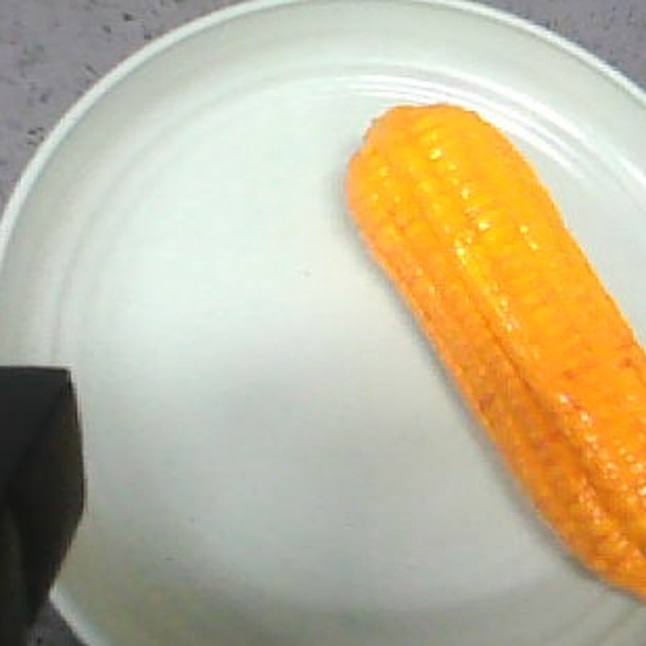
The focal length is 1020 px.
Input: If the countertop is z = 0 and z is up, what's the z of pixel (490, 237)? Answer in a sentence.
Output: It's 4.2cm up.
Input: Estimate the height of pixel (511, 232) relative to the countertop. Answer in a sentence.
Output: It's 4.3cm up.
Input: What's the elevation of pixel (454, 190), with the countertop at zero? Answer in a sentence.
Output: It's 4.2cm up.
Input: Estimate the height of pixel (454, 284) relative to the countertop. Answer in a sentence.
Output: It's 3.6cm up.
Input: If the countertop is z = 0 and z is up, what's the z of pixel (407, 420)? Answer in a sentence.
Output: Its height is 0.0cm.
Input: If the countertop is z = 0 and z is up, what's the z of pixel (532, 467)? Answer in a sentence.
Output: Its height is 2.7cm.
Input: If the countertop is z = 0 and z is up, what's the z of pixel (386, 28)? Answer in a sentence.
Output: It's 1.9cm up.
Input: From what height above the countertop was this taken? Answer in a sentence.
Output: The camera is at 25.0cm.
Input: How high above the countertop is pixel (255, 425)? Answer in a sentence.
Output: It's 0.0cm up.
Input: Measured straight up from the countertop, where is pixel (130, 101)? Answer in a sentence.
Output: It's 2.0cm up.
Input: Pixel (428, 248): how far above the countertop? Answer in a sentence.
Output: It's 3.7cm up.
